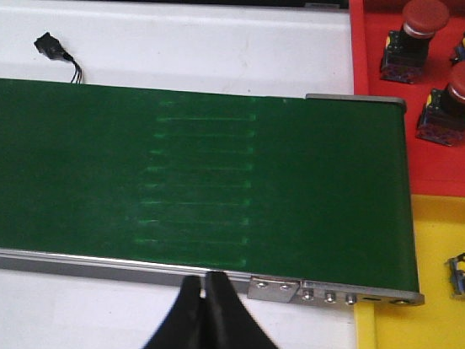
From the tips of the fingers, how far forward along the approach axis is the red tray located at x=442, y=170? 26.6cm from the fingertips.
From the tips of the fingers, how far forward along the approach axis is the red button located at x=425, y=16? 29.1cm from the fingertips.
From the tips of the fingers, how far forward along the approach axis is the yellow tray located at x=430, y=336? 16.6cm from the fingertips.
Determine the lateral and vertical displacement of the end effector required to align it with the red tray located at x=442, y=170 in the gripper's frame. You'd move 21.2cm to the right and 4.4cm down.
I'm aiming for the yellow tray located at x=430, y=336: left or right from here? Right!
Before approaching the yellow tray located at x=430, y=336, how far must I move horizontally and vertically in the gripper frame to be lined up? Shift 17.1cm to the right and 14.6cm down.
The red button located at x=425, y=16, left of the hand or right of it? right
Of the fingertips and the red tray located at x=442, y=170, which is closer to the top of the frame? The red tray located at x=442, y=170 is nearer the top of the frame than the fingertips.
